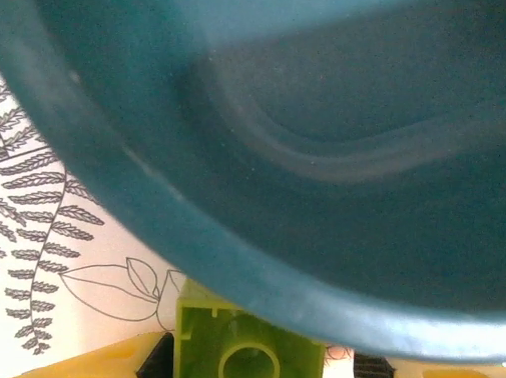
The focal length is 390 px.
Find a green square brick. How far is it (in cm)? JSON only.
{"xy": [247, 376], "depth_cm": 8.8}
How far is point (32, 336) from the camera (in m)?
0.100
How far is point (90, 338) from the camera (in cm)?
10.1
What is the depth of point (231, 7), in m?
0.092
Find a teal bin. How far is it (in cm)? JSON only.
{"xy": [341, 142], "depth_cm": 9.7}
